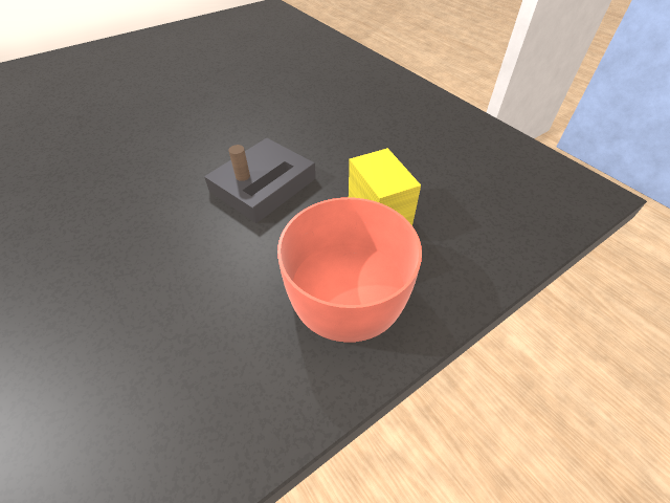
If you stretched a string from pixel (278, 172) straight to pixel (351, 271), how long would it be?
approx. 16 centimetres
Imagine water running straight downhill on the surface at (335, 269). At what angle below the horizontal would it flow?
approx. 0°
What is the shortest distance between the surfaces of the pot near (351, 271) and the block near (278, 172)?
approx. 7 centimetres
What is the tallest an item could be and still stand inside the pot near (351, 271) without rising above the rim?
approx. 5 centimetres
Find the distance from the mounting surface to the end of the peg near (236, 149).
approx. 4 centimetres
